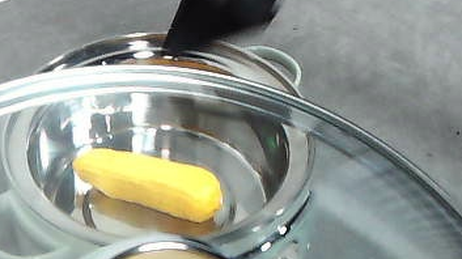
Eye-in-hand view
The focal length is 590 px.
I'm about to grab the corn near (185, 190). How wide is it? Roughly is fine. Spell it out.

Four centimetres

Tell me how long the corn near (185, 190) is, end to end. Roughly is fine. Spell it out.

Eleven centimetres

